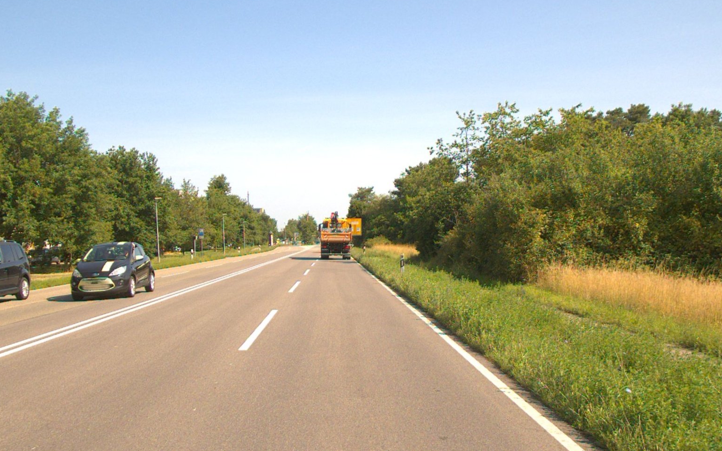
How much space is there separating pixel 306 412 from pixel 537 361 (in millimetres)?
3167

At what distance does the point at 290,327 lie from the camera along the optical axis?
13.3m

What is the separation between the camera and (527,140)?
49.9 meters

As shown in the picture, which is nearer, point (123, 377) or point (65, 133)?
point (123, 377)

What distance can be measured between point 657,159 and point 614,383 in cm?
2316

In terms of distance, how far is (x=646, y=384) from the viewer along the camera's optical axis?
20.9 ft

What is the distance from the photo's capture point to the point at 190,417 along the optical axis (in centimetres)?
653

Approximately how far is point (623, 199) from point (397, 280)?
810cm

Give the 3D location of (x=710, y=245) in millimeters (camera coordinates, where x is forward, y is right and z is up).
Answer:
(22962, 10556, -587)

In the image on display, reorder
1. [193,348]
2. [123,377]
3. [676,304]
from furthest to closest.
[676,304], [193,348], [123,377]

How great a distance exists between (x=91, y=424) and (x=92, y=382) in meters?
2.04

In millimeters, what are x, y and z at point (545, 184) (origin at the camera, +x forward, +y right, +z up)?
(27776, 6737, 1414)

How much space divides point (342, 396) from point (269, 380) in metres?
1.21

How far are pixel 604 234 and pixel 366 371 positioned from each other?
702 inches

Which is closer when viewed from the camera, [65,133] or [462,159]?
[65,133]

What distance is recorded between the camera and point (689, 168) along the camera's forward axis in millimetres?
25653

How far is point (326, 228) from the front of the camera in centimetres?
6464

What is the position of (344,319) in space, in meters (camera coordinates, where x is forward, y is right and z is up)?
(14.68, -0.31, -1.75)

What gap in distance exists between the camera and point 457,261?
3914 centimetres

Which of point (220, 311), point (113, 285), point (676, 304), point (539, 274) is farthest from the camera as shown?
point (539, 274)

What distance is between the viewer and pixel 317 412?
679 cm

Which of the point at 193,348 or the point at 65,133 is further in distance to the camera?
the point at 65,133

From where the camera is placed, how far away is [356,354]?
33.6ft
